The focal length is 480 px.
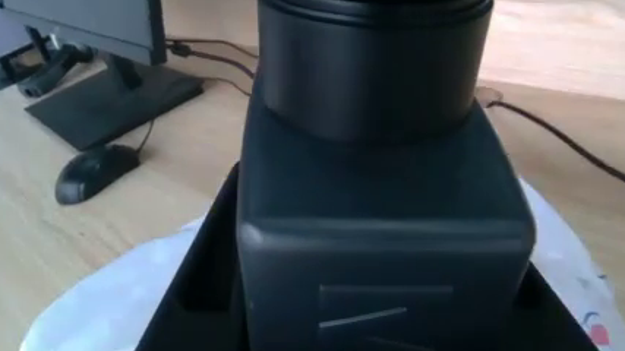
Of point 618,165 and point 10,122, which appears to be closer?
point 618,165

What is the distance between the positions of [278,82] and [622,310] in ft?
0.989

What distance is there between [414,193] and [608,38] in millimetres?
452

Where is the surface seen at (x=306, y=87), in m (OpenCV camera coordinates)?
(-0.001, -0.012, 0.067)

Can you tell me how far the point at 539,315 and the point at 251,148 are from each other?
0.181ft

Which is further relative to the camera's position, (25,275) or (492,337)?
(25,275)

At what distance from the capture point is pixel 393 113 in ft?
0.216

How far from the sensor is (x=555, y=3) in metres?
0.432

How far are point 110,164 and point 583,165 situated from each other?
44.4 centimetres

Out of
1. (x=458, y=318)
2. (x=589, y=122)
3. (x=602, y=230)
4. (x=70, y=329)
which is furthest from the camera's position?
(x=589, y=122)

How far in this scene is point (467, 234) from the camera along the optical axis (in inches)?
2.28

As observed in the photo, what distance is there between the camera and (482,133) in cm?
7.2

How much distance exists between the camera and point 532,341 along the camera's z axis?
7.5 centimetres

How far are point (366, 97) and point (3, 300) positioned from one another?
40.7 centimetres

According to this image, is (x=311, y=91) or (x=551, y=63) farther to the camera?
(x=551, y=63)

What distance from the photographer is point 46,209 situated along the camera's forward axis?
46.9 cm

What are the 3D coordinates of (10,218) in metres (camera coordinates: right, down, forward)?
(-0.295, 0.043, 0.465)

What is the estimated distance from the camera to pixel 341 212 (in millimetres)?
59

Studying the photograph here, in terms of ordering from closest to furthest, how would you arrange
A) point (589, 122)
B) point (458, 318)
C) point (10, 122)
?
point (458, 318) < point (589, 122) < point (10, 122)

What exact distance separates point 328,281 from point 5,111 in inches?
31.58

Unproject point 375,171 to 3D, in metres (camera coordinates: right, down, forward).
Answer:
(0.009, 0.000, 0.065)

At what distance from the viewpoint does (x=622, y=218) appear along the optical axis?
345mm

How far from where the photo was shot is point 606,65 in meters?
0.433
